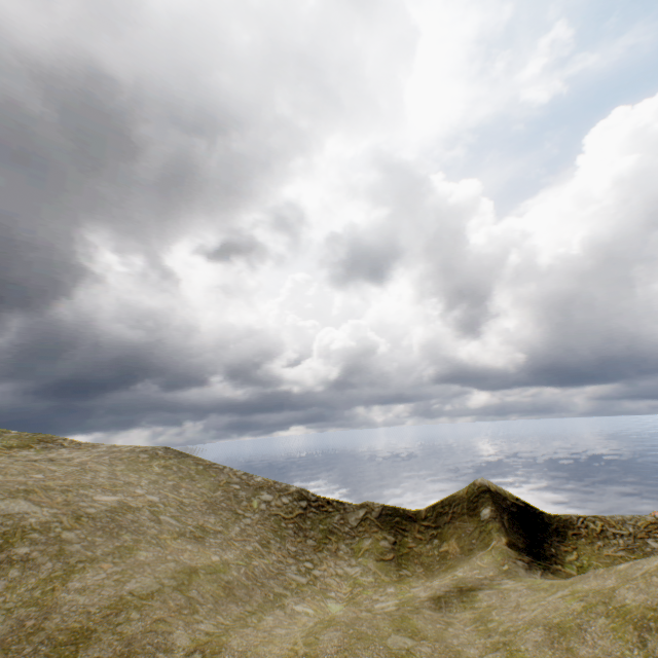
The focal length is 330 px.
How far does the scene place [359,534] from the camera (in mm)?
26516

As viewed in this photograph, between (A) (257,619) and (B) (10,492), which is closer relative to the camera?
(A) (257,619)

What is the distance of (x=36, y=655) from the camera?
8.84 metres

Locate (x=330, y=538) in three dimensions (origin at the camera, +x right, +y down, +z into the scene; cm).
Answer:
(12, 1648, 2592)

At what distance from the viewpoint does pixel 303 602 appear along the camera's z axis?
1664cm

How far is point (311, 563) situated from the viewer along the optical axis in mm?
22281

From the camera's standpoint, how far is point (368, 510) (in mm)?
28750

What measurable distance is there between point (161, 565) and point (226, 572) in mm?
3289

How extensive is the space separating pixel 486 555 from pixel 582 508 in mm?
74275

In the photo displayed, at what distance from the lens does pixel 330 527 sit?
26.9m

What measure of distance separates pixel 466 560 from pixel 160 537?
19.4 meters

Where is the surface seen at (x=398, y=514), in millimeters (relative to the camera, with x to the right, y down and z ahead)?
(6002, 16049, 28453)

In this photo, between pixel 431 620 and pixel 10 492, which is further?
pixel 10 492

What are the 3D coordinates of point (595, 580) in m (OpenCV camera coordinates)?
(9.67, 9.12, 11.93)

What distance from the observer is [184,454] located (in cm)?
3338

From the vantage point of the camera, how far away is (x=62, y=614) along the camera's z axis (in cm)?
1030

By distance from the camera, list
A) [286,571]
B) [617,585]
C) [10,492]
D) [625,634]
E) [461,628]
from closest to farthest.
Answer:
[625,634] < [617,585] < [461,628] < [10,492] < [286,571]

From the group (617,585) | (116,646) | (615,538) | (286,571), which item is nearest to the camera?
(116,646)

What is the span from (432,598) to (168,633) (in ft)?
38.1

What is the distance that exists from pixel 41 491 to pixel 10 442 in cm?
2401

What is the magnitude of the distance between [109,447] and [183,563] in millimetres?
24648

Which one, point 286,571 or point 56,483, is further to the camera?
point 286,571

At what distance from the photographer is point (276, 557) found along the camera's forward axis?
21.6m
